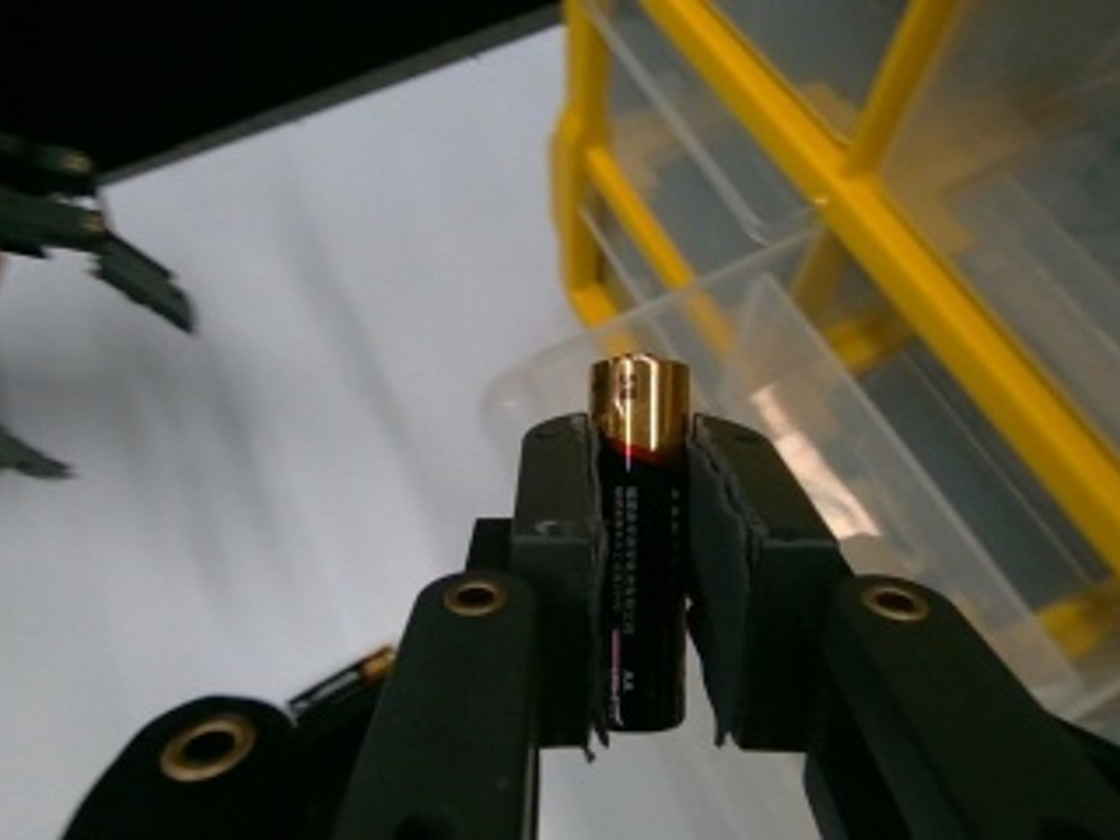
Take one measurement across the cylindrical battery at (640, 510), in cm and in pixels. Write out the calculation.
Real span ≈ 4.5 cm
Edges: (640, 355), (640, 729)
Apparent span = 729 - 355 = 374 px
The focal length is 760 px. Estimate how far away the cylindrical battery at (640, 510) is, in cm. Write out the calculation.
Depth = focal length · real span / apparent span = 760 · 4.5 / 374 = 9.1 cm
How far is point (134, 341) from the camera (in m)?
0.41
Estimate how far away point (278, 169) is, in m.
0.47
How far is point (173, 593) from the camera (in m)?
0.35
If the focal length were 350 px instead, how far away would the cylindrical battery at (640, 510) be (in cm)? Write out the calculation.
Depth = focal length · real span / apparent span = 350 · 4.5 / 374 = 4.2 cm
